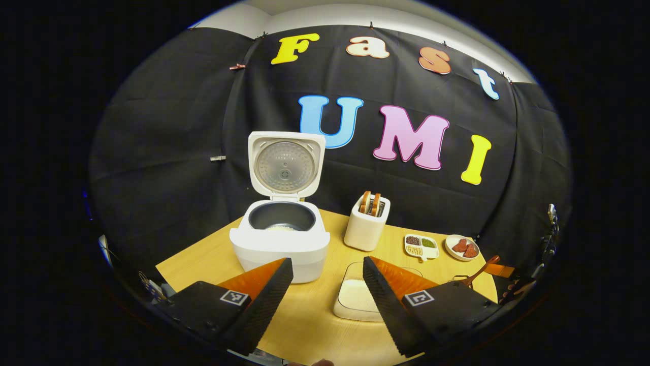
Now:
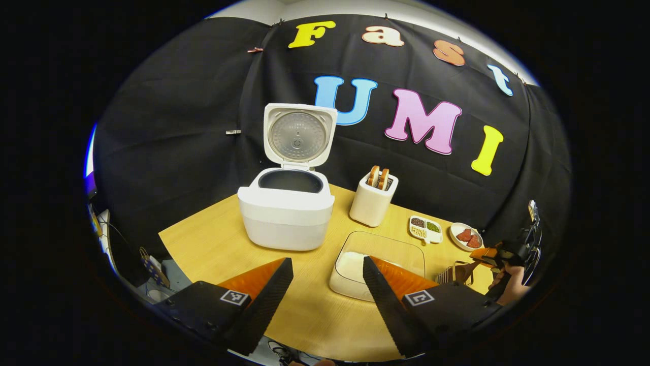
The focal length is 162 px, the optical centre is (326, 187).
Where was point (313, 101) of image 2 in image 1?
[298, 123]
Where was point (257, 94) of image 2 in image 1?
[241, 116]
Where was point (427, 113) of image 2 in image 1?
[415, 129]
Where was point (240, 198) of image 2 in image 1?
[233, 242]
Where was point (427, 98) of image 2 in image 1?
[414, 113]
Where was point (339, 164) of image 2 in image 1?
[329, 189]
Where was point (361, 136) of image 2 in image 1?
[349, 159]
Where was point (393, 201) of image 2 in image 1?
[387, 223]
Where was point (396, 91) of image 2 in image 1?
[382, 108]
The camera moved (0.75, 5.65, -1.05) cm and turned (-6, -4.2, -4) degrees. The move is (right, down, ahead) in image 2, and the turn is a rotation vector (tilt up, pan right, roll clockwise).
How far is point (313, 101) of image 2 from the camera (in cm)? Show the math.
Same point in image 1: (298, 123)
Lens distortion: too large to triangulate
Depth ≈ 75.3 cm
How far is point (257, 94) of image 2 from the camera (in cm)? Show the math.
Same point in image 1: (241, 116)
Lens distortion: too large to triangulate
Depth ≈ 79.0 cm
